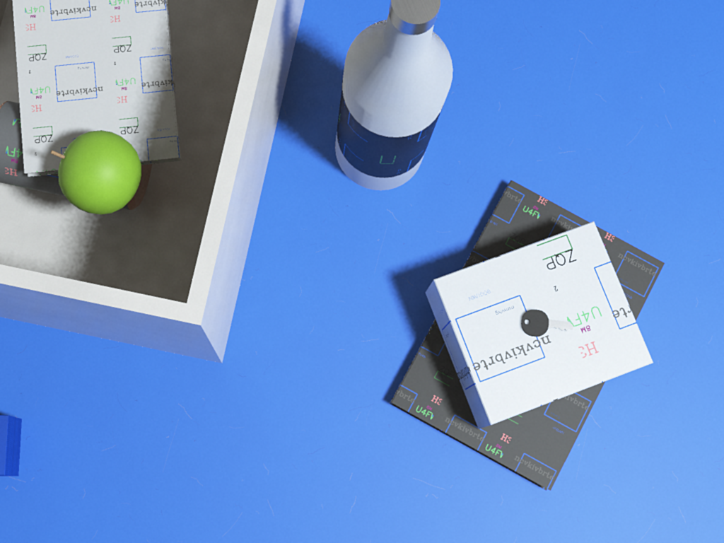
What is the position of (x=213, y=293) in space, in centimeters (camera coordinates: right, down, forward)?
(-9.9, 1.5, 76.4)

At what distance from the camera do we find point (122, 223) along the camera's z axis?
0.96 m

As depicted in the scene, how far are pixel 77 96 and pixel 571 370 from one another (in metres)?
0.44

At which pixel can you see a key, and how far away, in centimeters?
[541,323], 88.6 centimeters

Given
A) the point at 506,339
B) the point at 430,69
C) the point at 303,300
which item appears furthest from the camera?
the point at 303,300

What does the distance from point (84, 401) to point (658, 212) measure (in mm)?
508

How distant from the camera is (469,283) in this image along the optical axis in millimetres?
892

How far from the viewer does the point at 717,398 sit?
96.4 centimetres

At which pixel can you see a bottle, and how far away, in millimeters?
[392, 95], 778 millimeters

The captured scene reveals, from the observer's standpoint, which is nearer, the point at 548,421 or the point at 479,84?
the point at 548,421

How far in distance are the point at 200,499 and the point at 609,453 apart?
33.6 centimetres

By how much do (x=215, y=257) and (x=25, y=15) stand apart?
12.12 inches

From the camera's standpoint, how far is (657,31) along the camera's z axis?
102.3 centimetres

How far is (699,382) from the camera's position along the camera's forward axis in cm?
96.5

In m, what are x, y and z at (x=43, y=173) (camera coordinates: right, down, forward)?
(-0.248, -0.076, 0.898)

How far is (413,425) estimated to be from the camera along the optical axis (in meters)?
0.94

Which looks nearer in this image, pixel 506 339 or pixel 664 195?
pixel 506 339

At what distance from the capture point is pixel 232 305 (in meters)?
0.93

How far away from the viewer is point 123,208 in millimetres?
962
